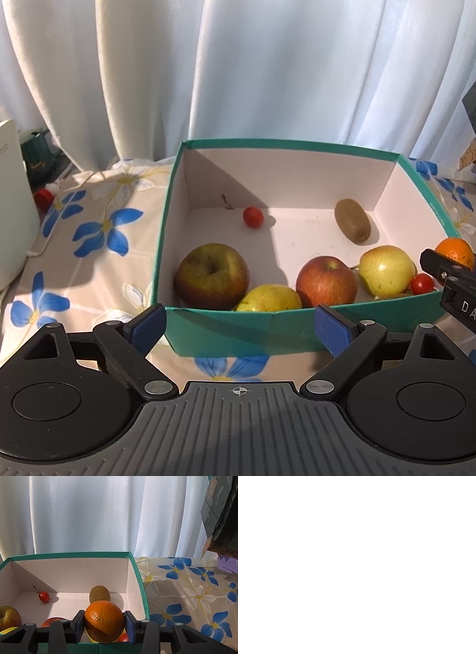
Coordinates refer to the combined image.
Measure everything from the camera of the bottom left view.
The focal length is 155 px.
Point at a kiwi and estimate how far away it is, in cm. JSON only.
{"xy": [100, 594], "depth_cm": 31.0}
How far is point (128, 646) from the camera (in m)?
0.145
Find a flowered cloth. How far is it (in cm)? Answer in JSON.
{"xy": [195, 603], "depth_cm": 32.1}
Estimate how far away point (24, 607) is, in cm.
32.7
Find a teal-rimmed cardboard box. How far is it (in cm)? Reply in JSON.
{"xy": [69, 556], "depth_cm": 31.4}
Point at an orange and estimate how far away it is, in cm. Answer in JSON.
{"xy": [103, 621], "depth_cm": 11.6}
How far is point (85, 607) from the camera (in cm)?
32.8
